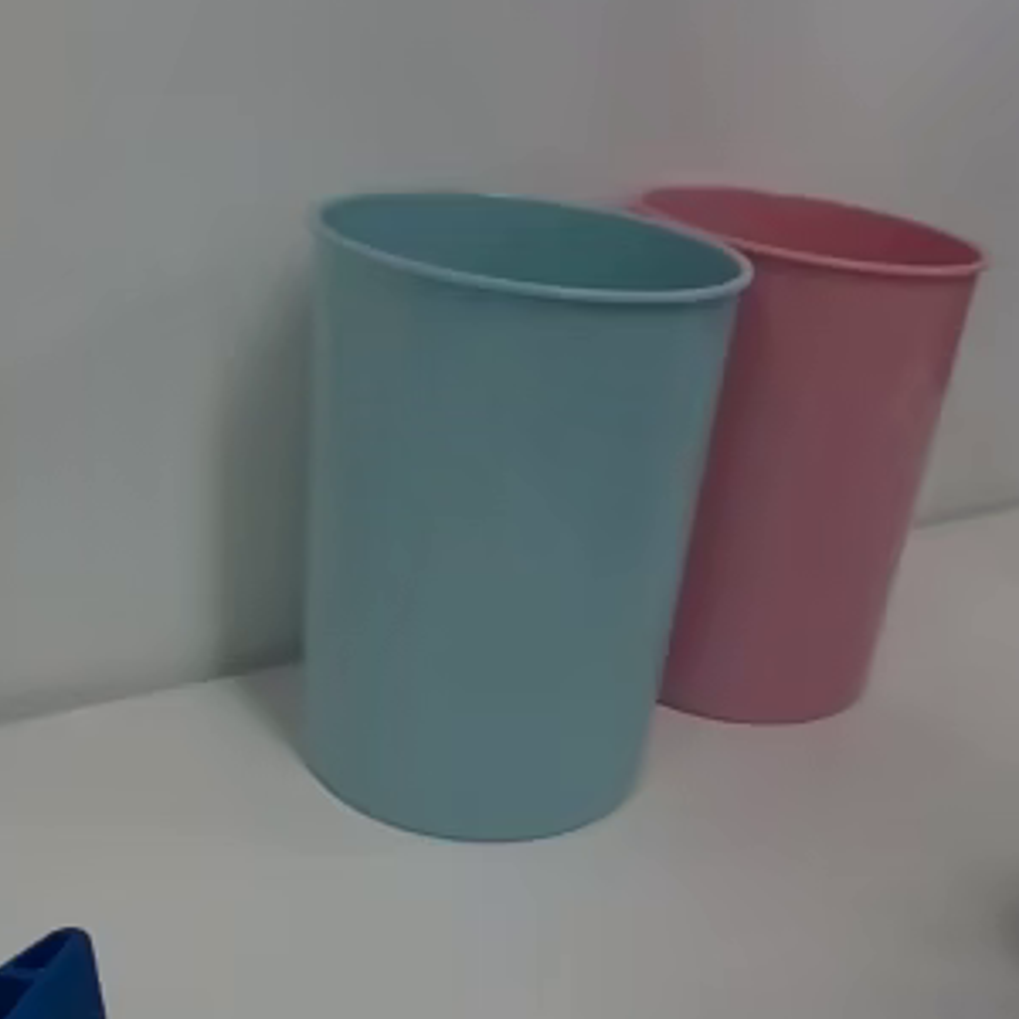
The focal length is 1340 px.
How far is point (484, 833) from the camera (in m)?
0.493
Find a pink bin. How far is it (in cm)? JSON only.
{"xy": [799, 460], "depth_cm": 55.2}
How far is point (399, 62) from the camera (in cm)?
50.7
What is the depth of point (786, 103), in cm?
64.0
